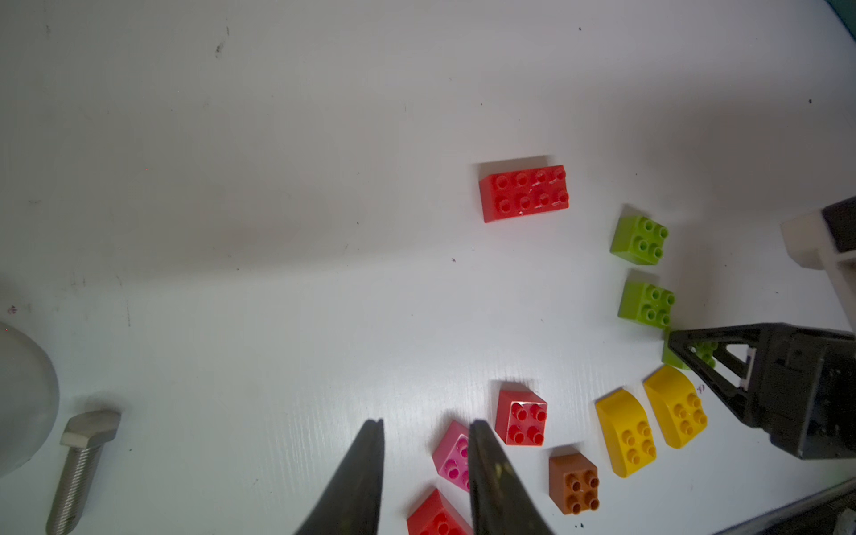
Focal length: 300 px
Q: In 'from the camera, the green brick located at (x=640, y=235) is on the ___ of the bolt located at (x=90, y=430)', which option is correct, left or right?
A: right
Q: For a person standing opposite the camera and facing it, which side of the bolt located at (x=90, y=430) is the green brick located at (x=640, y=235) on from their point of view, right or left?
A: left
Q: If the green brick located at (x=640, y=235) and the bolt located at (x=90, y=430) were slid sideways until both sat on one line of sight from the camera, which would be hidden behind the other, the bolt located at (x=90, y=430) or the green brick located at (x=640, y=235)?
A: the green brick
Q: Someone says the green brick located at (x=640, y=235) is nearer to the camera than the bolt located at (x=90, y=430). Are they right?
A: no
